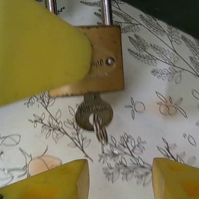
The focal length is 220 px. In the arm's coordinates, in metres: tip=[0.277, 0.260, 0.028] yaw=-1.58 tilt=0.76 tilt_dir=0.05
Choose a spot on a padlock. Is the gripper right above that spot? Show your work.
Padlock: pixel (104, 61)
Going straight down, the gripper lands at: (122, 168)
Gap right in the picture ~ -0.004 m
Gap up in the picture ~ 0.039 m
Picture right, in the arm's axes = (cos(yaw), sin(yaw)) = (cos(-1.58), sin(-1.58)) = (-0.009, -1.000)
Picture up, in the arm's axes = (-sin(yaw), cos(yaw)) = (1.000, -0.009)
Move = gap right * picture right + gap up * picture up = -0.004 * (-0.009, -1.000) + 0.039 * (1.000, -0.009) = (0.039, 0.004) m
Goal = tip + move = (0.277, 0.260) + (0.039, 0.004) = (0.316, 0.264) m
Length of the move = sqrt(0.039**2 + 0.004**2) = 0.039 m
Lined up (within 0.02 m)? 0.039 >= 0.02, so no
